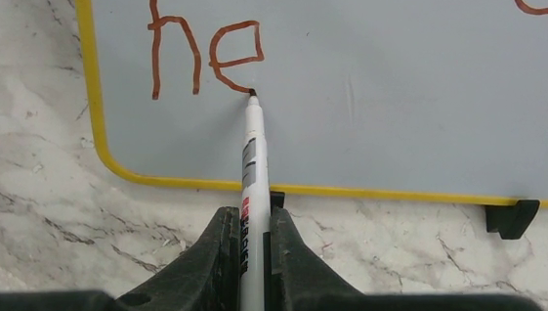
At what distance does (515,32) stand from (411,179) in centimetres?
9.0

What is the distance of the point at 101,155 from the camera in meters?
0.211

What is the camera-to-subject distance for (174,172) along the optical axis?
223 millimetres

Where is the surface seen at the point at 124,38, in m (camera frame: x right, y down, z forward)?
(-0.062, -0.048, 0.175)

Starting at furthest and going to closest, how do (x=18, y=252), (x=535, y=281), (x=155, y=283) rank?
(x=535, y=281)
(x=18, y=252)
(x=155, y=283)

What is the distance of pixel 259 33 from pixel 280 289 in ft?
0.416

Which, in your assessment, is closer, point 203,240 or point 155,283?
point 155,283

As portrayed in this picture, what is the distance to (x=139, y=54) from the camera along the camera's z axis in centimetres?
18.0

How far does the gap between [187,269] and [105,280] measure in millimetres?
169

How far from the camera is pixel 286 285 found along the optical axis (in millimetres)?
80

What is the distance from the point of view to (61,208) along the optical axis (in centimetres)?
24.0

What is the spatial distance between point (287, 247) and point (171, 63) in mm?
113

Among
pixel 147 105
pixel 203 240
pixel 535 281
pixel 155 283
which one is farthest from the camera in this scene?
pixel 535 281

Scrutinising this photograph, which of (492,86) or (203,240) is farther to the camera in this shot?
(492,86)

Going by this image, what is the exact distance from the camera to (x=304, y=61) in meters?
0.189

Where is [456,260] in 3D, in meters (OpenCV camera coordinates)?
(0.119, 0.068, 0.273)

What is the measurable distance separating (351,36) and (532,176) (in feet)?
0.493

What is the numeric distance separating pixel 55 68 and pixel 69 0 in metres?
0.048

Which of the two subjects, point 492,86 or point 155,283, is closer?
point 155,283

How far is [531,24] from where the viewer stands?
0.188 metres

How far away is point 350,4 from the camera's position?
0.575 feet

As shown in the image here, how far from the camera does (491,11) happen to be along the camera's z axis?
182 mm

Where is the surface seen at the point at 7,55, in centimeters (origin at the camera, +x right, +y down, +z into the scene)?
(-16.2, -6.1, 25.5)
